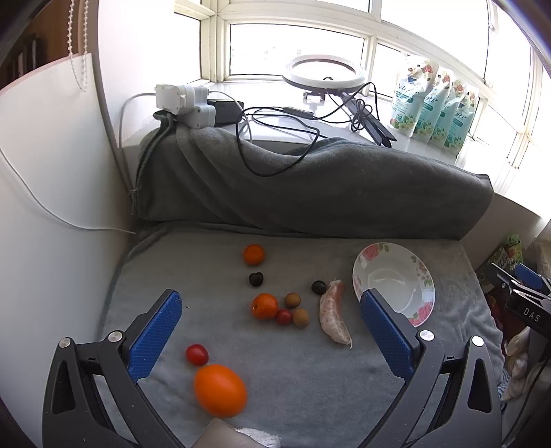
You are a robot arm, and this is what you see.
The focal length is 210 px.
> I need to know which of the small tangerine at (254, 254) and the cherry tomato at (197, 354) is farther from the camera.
The small tangerine
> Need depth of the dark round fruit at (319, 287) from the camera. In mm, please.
Roughly 337 mm
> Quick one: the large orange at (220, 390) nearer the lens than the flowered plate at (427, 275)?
Yes
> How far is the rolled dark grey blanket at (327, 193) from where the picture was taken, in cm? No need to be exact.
Roughly 33 cm
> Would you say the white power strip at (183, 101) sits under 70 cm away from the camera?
Yes
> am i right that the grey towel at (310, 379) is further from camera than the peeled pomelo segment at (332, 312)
No
